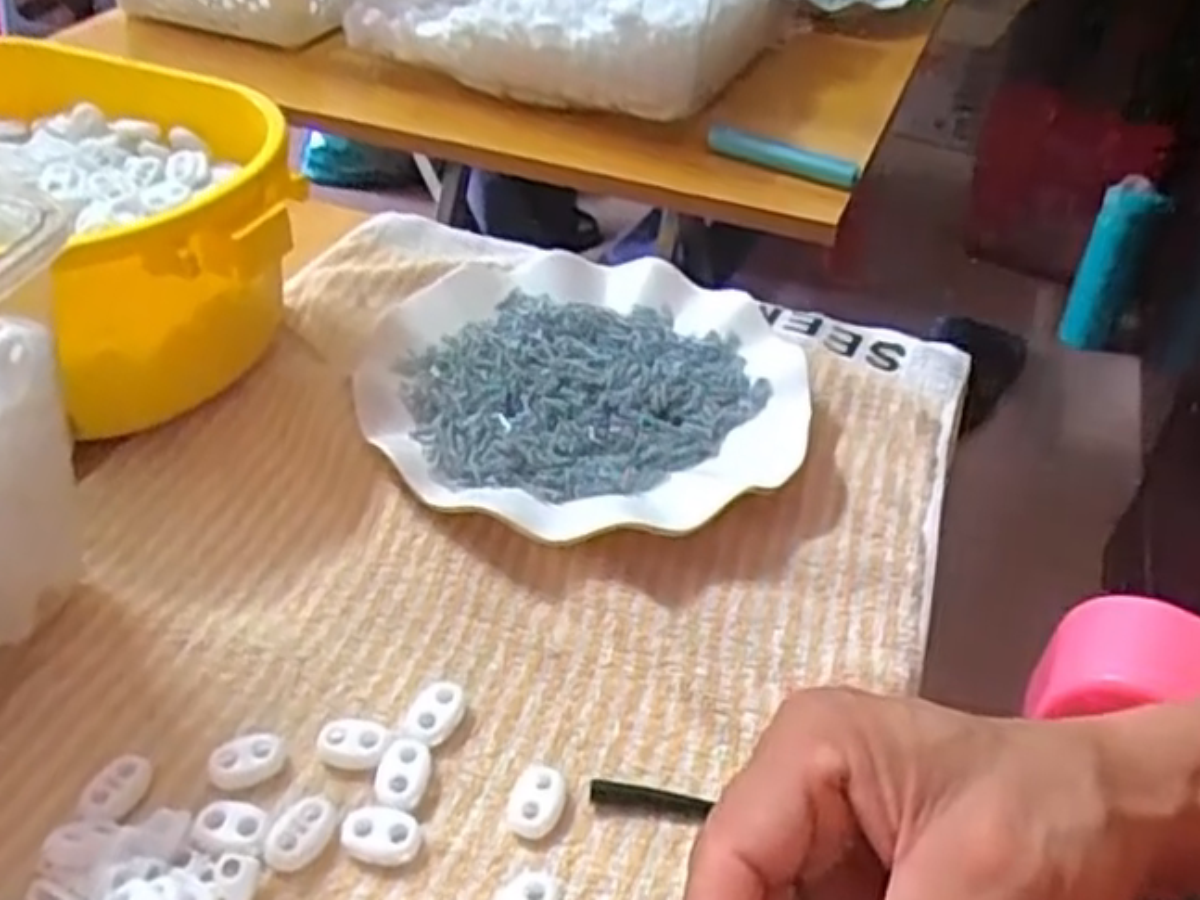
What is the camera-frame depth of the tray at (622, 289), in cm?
47.7
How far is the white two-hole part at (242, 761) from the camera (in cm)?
33.6
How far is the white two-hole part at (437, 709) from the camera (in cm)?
34.9
